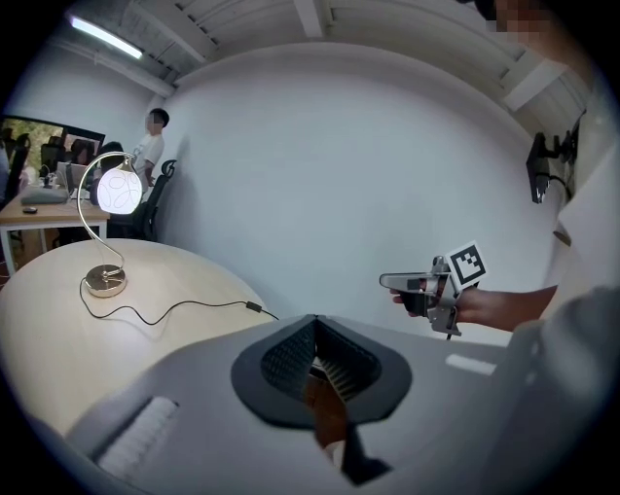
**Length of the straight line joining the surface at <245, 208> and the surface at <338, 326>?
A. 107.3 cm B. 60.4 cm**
A

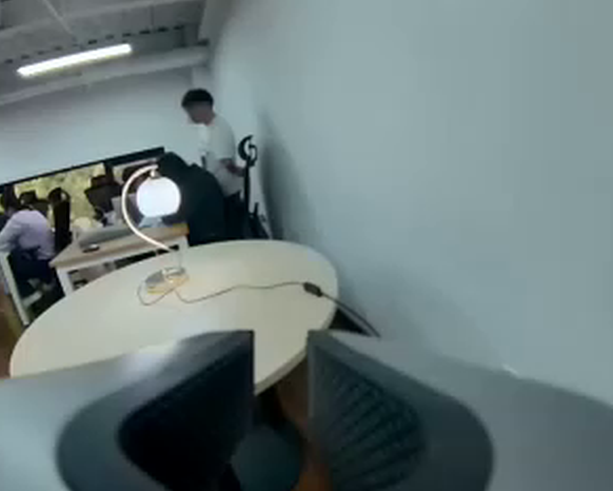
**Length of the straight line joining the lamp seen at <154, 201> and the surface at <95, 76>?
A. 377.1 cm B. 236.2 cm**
A

